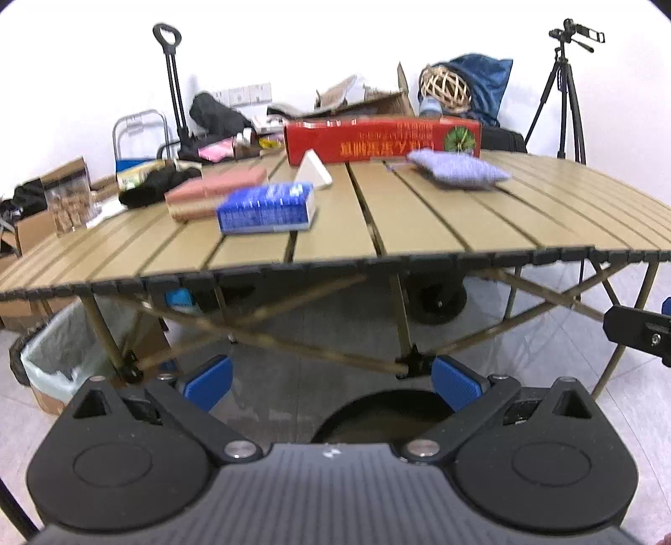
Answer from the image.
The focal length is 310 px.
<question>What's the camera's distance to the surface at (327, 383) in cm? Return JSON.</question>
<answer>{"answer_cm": 71.3}</answer>
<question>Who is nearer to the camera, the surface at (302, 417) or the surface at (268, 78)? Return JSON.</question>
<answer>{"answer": "surface at (302, 417)"}</answer>
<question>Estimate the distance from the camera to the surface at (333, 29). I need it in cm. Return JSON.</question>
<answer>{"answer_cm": 91.1}</answer>
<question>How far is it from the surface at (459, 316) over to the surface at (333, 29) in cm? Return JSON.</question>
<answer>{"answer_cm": 112.5}</answer>
